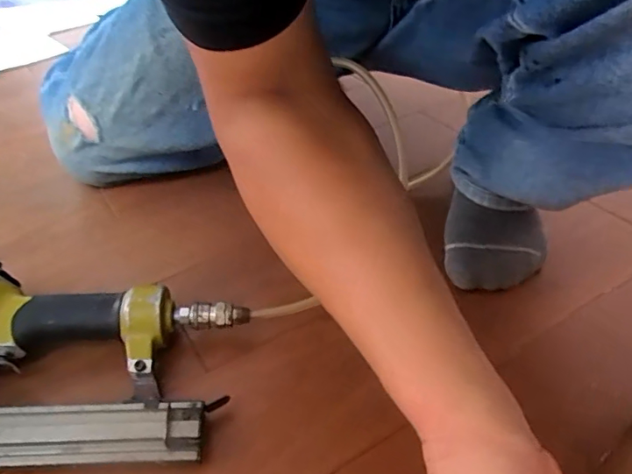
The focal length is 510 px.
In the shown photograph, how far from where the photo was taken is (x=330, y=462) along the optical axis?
0.37m

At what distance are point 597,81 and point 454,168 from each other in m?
0.28

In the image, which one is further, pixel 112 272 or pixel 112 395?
pixel 112 272

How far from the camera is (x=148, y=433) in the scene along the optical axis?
0.35 m

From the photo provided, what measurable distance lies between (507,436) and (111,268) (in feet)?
1.35

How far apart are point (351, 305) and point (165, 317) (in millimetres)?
198

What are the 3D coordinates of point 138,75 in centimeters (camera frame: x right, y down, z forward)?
(-18.7, -16.9, 52.9)

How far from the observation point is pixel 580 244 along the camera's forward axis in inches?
21.60

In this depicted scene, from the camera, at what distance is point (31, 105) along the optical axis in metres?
0.83

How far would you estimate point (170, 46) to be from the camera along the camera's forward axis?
52.8 cm

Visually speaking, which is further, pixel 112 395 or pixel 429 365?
pixel 112 395

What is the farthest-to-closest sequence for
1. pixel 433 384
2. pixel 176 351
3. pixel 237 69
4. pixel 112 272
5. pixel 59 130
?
pixel 59 130 > pixel 112 272 > pixel 176 351 > pixel 237 69 > pixel 433 384

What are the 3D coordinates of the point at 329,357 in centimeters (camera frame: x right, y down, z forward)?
(1.0, 10.2, 43.7)

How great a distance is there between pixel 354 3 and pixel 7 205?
1.576 ft

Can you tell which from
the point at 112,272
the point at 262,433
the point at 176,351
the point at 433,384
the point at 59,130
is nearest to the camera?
the point at 433,384

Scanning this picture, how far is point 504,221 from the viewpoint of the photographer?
1.724 feet

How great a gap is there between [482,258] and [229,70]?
12.28 inches

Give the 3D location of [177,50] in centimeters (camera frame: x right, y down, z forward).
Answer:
(-14.6, -19.5, 53.1)

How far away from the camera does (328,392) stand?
412 millimetres

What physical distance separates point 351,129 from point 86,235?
14.56 inches

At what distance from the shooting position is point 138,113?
21.60 inches

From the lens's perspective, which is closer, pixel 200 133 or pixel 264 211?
pixel 264 211

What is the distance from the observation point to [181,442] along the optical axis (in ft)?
1.14
